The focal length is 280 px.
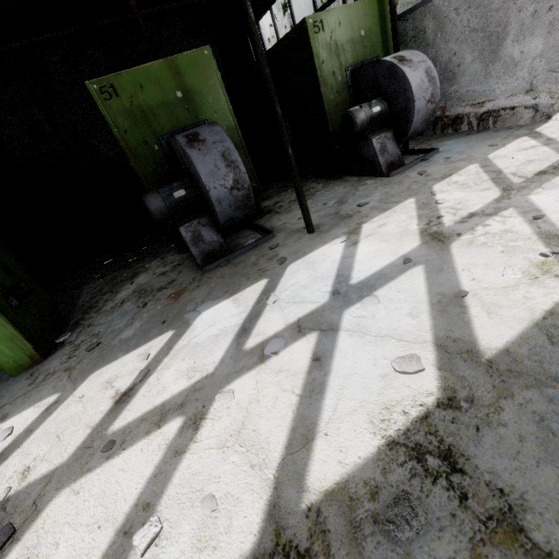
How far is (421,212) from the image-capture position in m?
3.80

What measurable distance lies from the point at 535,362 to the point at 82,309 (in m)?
5.94

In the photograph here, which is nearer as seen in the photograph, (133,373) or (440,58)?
(133,373)

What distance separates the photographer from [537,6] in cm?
462

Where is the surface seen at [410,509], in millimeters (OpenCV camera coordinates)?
(605, 1060, 1287)

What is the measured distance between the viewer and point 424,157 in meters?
5.68

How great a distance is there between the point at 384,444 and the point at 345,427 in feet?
0.79

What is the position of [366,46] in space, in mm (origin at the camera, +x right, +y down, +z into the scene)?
(1790, -4795, 5758)

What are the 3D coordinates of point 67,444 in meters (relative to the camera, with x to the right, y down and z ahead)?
(-1.80, 1.40, 2.37)

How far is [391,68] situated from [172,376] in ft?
19.8

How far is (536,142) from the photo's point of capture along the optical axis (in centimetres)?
453

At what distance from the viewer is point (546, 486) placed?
1.24 meters

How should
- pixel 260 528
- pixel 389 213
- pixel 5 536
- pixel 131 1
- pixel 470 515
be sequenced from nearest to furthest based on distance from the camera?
pixel 470 515 → pixel 260 528 → pixel 5 536 → pixel 389 213 → pixel 131 1

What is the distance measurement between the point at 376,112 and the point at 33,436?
6765 millimetres

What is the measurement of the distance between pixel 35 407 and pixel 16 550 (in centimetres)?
155

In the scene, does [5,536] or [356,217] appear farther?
[356,217]

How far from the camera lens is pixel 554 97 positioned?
497 cm

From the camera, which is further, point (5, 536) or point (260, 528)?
point (5, 536)

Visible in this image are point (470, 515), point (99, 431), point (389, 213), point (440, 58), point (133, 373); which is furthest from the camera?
point (440, 58)

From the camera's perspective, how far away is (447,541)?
1.20 meters

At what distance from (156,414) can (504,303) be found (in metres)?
2.89

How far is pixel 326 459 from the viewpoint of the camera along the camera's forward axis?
1.62 m

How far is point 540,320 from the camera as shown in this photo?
1908 millimetres
